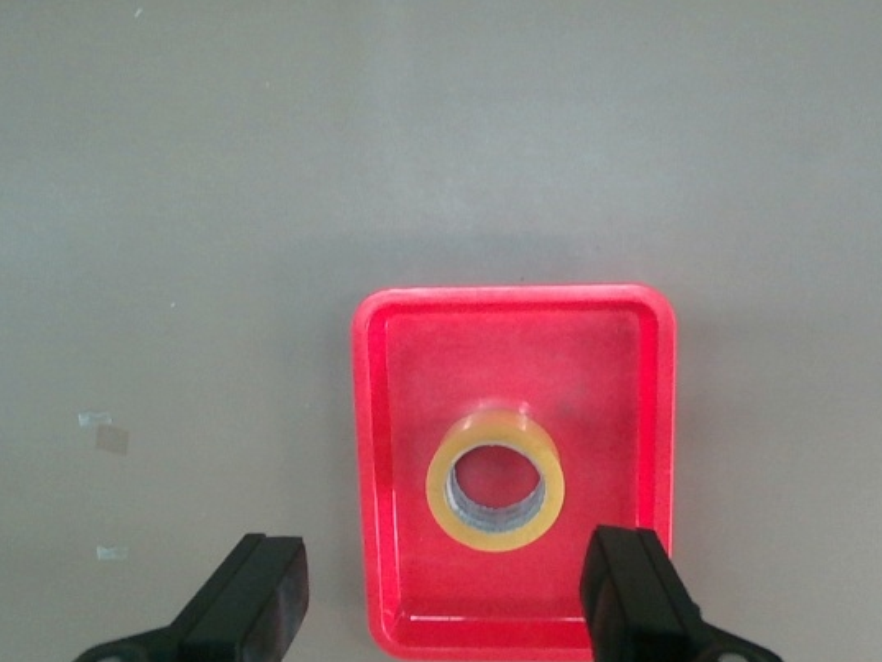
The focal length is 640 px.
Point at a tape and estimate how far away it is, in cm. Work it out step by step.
Position in the image: (483, 528)
Opposite edges: (479, 413), (509, 550)
Size in pixels = sqrt((509 - 479)^2 + (550 - 413)^2) = 140 px
True size ≈ 11.6 cm
Depth = focal length * true size / size in pixels = 640 * 11.6 / 140 = 53.0 cm
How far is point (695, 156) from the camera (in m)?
0.521
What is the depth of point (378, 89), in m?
0.527
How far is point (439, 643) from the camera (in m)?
0.576
